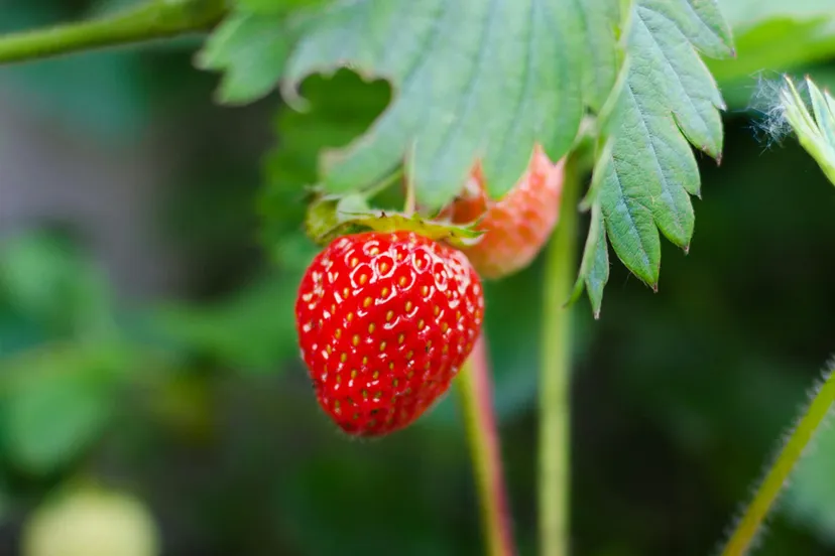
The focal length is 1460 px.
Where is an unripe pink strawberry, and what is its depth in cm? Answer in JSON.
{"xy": [511, 217], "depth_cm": 23.3}
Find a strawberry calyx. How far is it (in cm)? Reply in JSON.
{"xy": [369, 219], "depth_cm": 22.1}
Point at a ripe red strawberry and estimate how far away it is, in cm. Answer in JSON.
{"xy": [386, 326], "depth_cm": 21.7}
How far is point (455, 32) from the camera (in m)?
0.207
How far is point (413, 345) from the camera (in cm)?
21.6
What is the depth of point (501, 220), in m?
0.232
